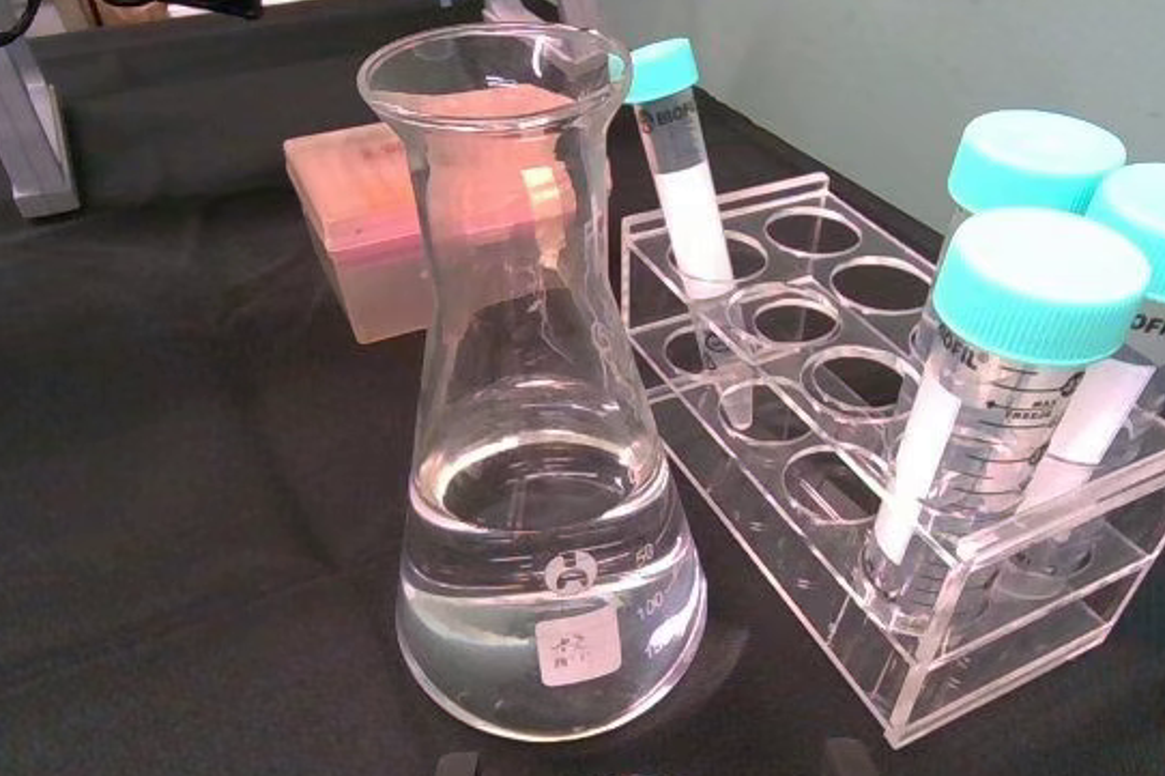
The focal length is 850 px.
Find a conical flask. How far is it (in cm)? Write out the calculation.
Pixel: (551, 592)
Edge pixels: (510, 25), (559, 737)
Size in pixels = sqrt((559 - 510)**2 + (737 - 25)**2) = 714 px
Real size ~ 15.7 cm
Distance = focal length * real size / size in pixels = 850 * 15.7 / 714 = 18.7 cm
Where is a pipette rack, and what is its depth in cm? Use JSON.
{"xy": [815, 362], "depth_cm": 21.9}
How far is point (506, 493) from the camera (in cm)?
17.5
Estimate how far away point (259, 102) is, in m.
0.524
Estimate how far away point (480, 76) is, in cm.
14.8
